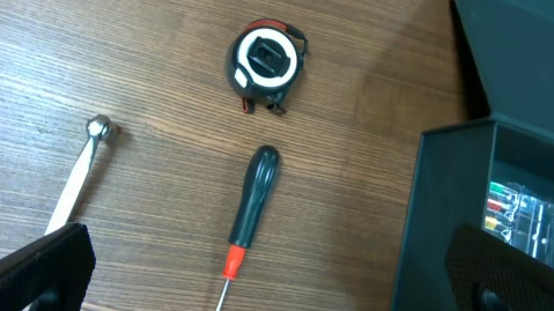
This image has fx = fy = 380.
the rounded dark handle at column 263, row 171 left/right from fingers (centimetres; positive means right) = -0.6
the slim metal wrench at column 101, row 126 left-right relation to gripper = left
forward gripper travel left to the slim metal wrench at column 101, row 126 (centimetres) = 14.3
forward reach from the jaw tips to the rounded dark handle at column 263, row 171 (centimetres) = 15.8
